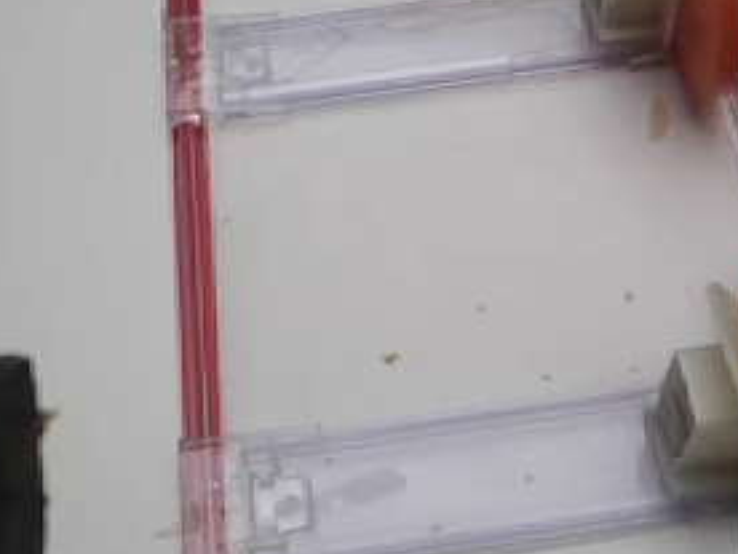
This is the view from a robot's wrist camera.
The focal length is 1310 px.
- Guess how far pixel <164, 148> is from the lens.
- 39.2cm
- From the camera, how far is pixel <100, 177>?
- 38.8cm
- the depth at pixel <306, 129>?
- 39.2cm
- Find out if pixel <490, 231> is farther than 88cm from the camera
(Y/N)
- N
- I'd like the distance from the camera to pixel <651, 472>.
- 33.7cm
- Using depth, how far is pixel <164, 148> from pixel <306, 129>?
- 4.3cm
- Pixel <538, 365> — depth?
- 35.2cm
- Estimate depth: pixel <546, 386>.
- 34.9cm
